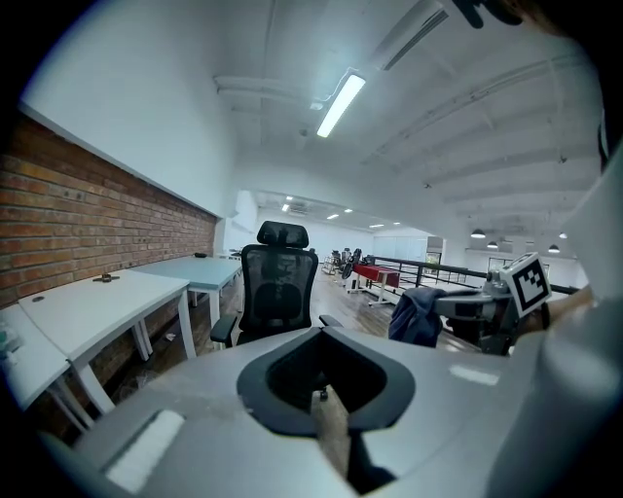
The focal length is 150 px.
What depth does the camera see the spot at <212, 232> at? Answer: Roughly 2.39 m from the viewpoint.
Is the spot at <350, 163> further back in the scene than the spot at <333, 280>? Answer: no
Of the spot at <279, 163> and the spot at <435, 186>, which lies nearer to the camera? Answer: It's the spot at <279, 163>.
